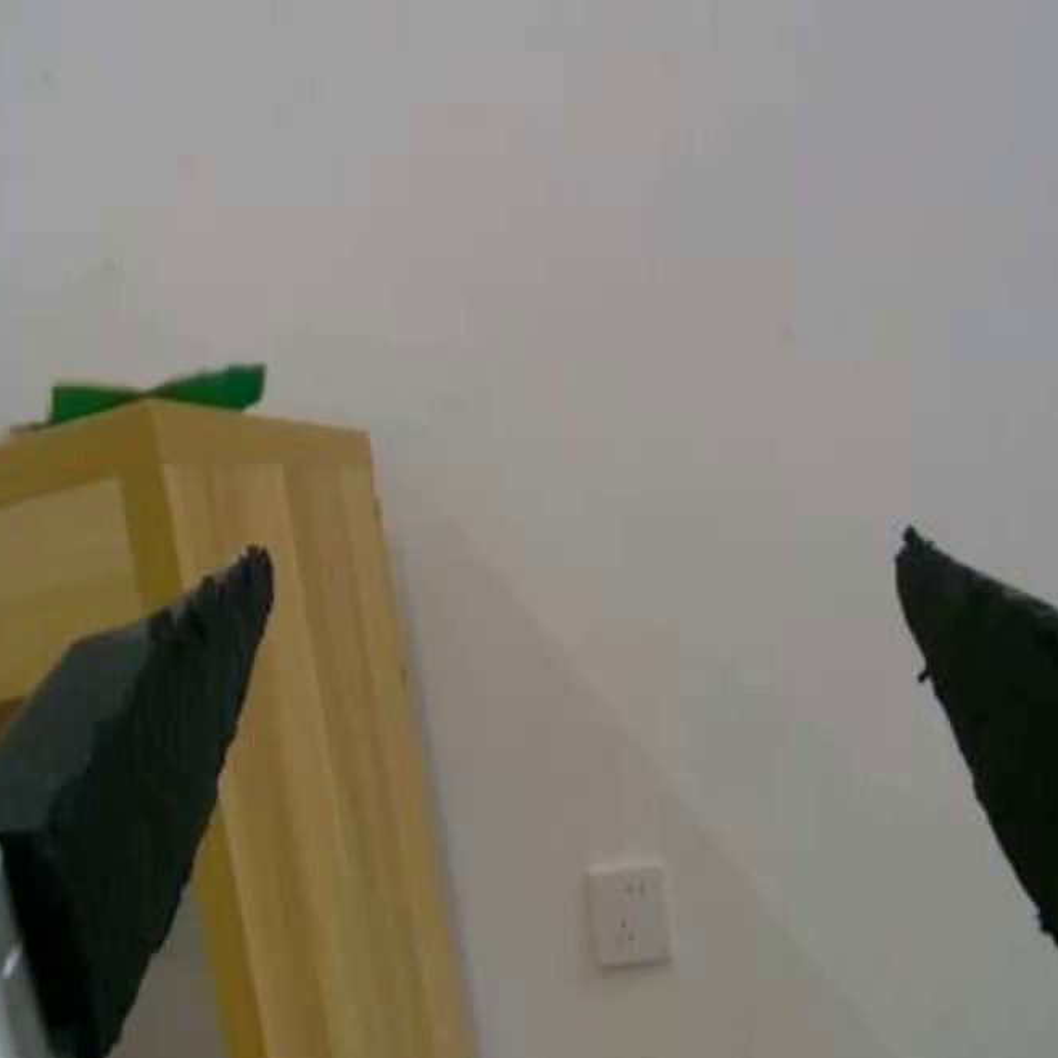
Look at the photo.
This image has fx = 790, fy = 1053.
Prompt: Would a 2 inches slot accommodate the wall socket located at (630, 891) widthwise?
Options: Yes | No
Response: No

